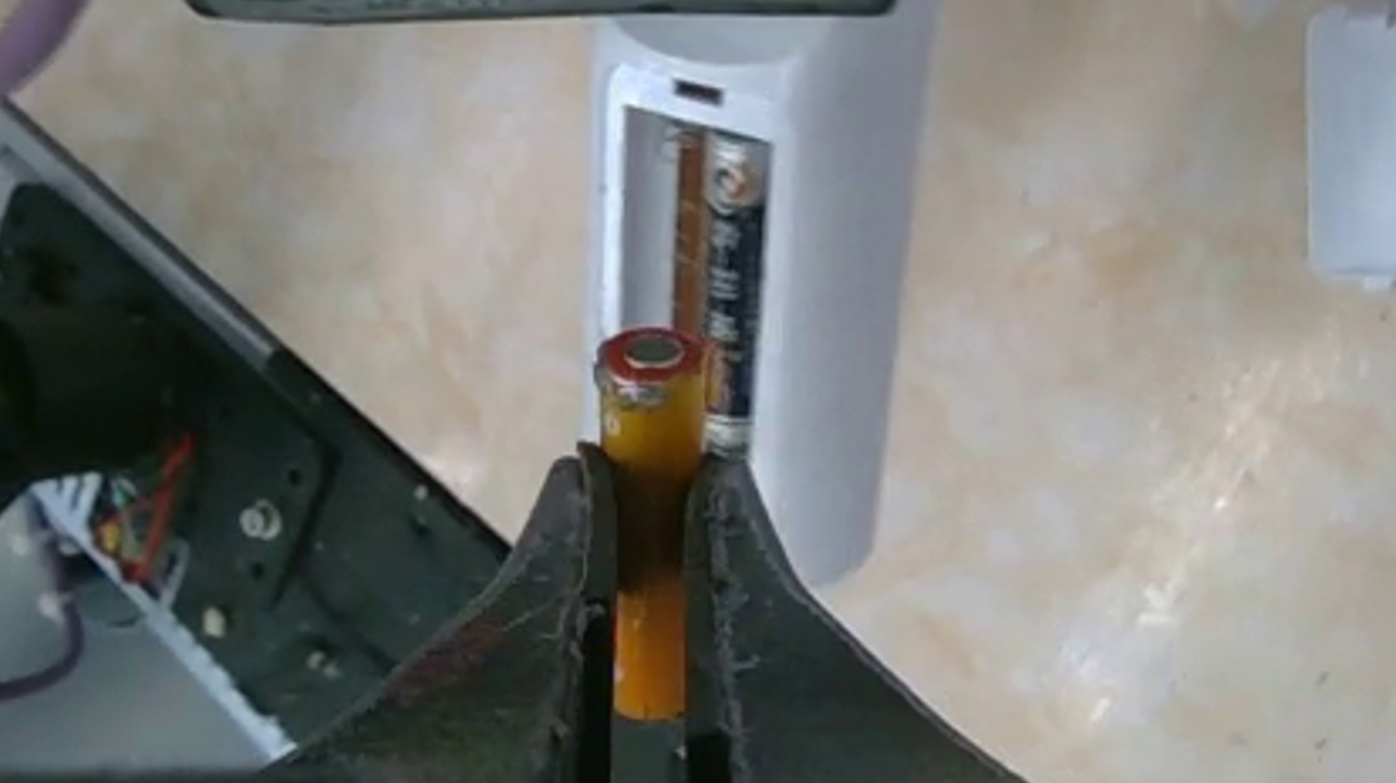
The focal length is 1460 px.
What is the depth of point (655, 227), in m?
0.184
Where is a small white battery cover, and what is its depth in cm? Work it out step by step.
Location: (1370, 38)
Endpoints: (1373, 1), (1380, 284)
Span in the image = √((1380 − 1373)² + (284 − 1)²) = 283 px
True span ≈ 6.2 cm
Depth = focal length × true span ÷ span in the image = 1460 × 6.2 ÷ 283 = 32.0 cm
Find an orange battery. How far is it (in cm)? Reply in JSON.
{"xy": [645, 376], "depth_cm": 13.8}
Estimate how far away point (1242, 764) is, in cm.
34.4
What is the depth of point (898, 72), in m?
0.169
